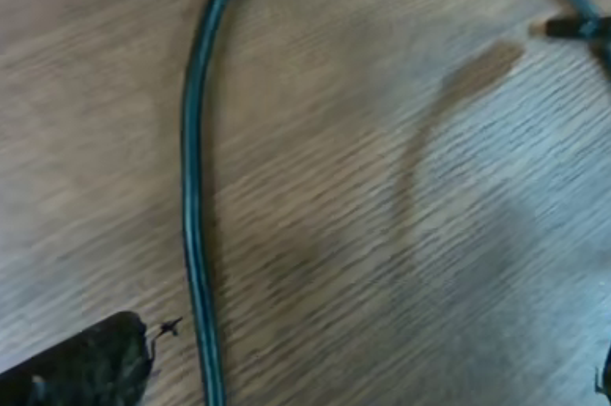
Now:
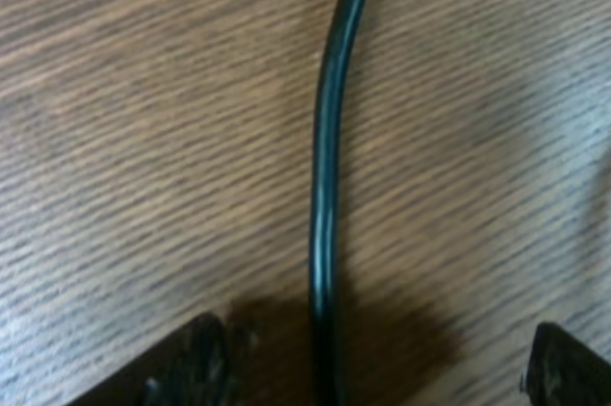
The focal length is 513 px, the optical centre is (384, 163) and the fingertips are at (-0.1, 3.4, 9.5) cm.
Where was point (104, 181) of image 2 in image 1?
[14, 182]
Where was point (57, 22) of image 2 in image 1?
out of view
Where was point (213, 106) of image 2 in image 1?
[100, 118]
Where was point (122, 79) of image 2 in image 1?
[21, 101]
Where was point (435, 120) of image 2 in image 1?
[278, 120]
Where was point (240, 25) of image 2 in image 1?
[118, 55]
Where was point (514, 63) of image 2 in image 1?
[338, 74]
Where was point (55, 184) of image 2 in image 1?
out of view
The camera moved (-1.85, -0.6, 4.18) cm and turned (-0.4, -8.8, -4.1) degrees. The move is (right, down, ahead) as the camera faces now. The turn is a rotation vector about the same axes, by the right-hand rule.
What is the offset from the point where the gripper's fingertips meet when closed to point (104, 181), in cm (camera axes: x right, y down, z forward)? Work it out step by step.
Same point in image 1: (14, 182)
Lens distortion: small
With the camera's turn undone = (14, 182) rotated by (0.4, 8.8, 4.1) degrees = (122, 155)
Disparity in y = 155 - 181 = -26 px
Pixels from centre = 155 - 163 = -8 px
Depth = (focal length × move down - pixels from centre × move ahead) / disparity = (513 × (-0.6) - (-8) × 4.18) / (-26) = (-307.8 - (-33.44)) / (-26) = -274.36 / (-26) = 10.6 cm
Right of the camera = (x - centre x) × depth / focal length = (104 - 384) × 10.6 / 513 = -5.8 cm
Down from the camera = (y - centre y) × depth / focal length = (181 - 163) × 10.6 / 513 = 0.4 cm
Offset = (right, down, depth) - fingertips = (-5.8, 0.4, 10.6) - (-0.1, 3.4, 9.5) = (-5.7, -3.0, 1.1) cm
Would the fingertips close on that exact spot? no
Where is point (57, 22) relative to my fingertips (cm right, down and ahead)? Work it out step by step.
Same point in image 1: out of view, so can't triangulate
Depth ≈ 10.3 cm
Right of the camera ≈ -6.7 cm
Down from the camera ≈ -2.9 cm
Offset = (right, down, depth) - fingertips = (-6.7, -2.9, 10.3) - (-0.1, 3.4, 9.5) = (-6.6, -6.3, 0.8) cm
Would the fingertips close on that exact spot? no
